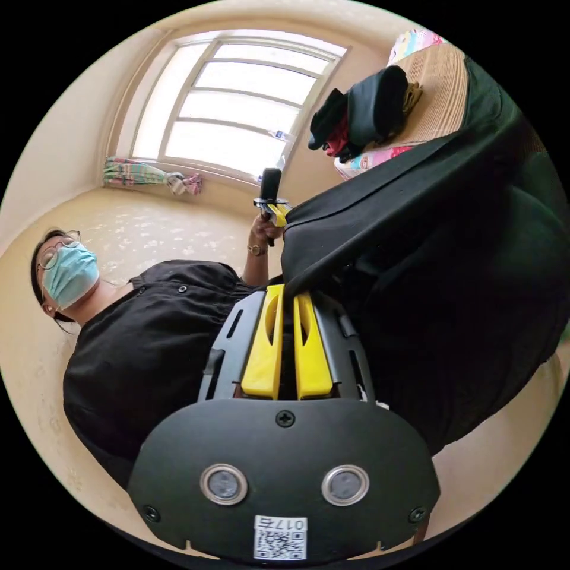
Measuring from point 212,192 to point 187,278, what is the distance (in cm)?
149.0

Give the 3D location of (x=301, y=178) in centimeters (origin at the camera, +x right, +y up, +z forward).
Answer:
(13.7, 97.9, 124.5)

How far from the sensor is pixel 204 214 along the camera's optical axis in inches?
47.34

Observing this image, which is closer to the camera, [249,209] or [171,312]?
[171,312]

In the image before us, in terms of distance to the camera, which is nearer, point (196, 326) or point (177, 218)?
point (196, 326)

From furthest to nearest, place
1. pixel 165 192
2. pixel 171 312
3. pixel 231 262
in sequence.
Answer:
pixel 165 192 → pixel 231 262 → pixel 171 312

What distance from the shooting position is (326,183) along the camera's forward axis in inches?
49.58

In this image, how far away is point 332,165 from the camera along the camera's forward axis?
1152mm

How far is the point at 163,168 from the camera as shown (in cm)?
113.6

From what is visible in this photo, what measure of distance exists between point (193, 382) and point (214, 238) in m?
1.026

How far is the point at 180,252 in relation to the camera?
78.6 centimetres

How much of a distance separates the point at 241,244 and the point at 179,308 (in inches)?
37.50

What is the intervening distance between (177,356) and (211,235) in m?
1.037

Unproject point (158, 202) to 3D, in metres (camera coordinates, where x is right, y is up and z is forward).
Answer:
(-1.147, 0.796, 1.103)

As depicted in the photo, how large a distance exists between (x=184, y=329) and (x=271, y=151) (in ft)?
5.456

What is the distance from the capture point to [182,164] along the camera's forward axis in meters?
1.197

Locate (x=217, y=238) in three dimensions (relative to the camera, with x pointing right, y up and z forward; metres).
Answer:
(-0.456, 0.354, 1.020)

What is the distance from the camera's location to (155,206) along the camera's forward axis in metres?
1.034

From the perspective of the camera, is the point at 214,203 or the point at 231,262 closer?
the point at 231,262

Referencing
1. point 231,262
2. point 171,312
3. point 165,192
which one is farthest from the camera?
point 165,192

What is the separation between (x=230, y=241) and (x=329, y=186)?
989 millimetres

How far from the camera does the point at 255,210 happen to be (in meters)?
1.440

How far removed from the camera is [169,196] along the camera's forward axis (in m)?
1.253
